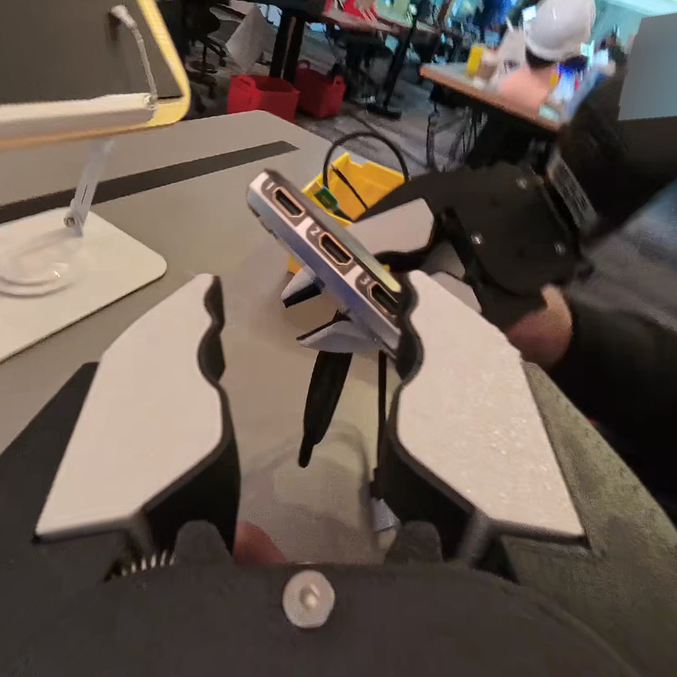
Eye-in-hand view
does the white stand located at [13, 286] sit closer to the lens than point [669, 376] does No.
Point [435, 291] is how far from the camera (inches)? 4.5
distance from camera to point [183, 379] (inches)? 3.3
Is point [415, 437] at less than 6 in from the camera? Yes.
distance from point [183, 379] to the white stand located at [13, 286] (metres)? 0.400
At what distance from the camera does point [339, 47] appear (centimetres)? 431.0
